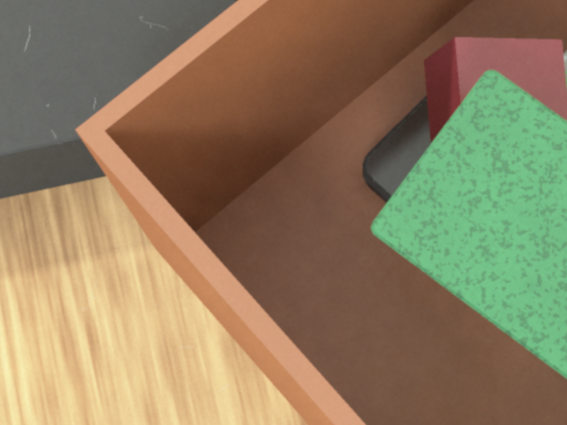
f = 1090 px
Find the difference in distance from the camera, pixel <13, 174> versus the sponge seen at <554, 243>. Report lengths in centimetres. 12.4
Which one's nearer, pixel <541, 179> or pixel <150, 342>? pixel <541, 179>
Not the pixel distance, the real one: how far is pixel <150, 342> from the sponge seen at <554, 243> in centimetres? 17.9
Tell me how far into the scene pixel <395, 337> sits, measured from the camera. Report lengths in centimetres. 41.1
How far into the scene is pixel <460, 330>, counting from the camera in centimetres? 40.9
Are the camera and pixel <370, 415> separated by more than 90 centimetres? No
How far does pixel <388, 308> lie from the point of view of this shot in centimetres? 41.5
